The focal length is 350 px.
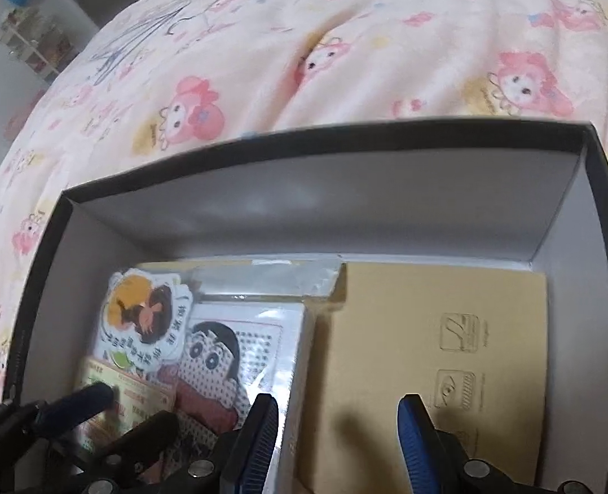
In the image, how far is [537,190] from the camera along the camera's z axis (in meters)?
0.123

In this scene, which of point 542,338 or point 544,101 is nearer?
point 542,338

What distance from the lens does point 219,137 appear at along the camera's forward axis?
291 millimetres

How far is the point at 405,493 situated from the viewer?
0.404 ft

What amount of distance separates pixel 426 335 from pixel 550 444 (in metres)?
0.080

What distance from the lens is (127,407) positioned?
0.173 meters

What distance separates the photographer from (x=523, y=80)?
8.34 inches

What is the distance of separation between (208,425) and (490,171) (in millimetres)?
169

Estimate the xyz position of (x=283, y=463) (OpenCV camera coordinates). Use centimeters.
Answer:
(-1.1, 9.2, 13.0)

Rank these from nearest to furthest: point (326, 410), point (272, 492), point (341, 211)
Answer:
point (272, 492)
point (326, 410)
point (341, 211)

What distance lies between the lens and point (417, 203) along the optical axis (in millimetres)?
154

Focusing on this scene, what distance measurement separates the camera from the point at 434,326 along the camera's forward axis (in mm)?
155

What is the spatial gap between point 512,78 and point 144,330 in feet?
1.044

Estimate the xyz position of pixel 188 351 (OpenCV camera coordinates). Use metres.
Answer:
(-0.062, 0.053, 0.171)

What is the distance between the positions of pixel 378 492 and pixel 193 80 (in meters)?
0.364

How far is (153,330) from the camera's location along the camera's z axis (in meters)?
0.190

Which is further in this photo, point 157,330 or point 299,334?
point 157,330

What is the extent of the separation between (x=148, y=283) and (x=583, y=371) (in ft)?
0.772

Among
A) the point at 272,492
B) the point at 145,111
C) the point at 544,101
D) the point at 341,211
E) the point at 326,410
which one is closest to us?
the point at 272,492

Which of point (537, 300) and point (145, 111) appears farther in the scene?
point (145, 111)

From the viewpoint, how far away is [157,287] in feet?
0.670

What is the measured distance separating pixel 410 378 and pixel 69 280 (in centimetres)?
22.8

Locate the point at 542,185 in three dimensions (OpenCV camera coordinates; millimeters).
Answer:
(97, -30, 120)
